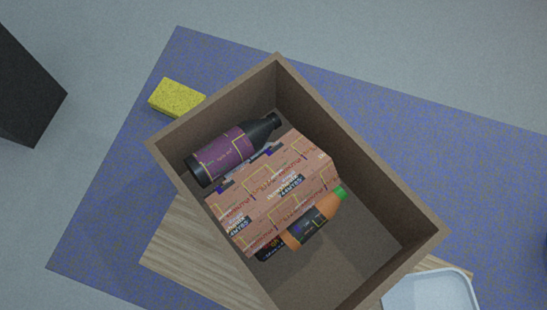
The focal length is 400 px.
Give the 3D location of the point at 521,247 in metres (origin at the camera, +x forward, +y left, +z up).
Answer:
(0.708, -0.438, -0.163)

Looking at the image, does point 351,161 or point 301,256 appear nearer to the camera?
point 351,161

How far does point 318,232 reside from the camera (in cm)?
71.3

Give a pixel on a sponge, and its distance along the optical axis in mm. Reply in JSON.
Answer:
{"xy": [174, 98], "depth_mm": 778}

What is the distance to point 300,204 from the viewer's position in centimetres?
58.8

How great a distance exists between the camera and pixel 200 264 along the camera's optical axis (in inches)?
27.39

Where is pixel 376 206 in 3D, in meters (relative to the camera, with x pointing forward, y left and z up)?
(0.687, -0.176, -0.088)

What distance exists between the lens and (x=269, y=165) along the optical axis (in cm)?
60.4

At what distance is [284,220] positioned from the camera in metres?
0.586

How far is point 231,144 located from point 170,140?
0.099 meters

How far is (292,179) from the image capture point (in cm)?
57.2

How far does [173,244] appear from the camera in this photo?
0.708 m

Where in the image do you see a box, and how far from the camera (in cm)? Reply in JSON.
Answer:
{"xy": [272, 191], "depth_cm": 57.0}

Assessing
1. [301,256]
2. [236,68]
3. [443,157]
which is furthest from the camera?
[236,68]

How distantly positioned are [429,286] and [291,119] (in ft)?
1.256

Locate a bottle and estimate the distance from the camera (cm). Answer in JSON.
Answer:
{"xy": [231, 149], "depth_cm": 65.7}

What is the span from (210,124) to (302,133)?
0.187m

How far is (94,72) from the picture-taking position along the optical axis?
187.7 cm

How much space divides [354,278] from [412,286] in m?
0.099

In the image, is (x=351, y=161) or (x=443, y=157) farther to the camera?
(x=443, y=157)
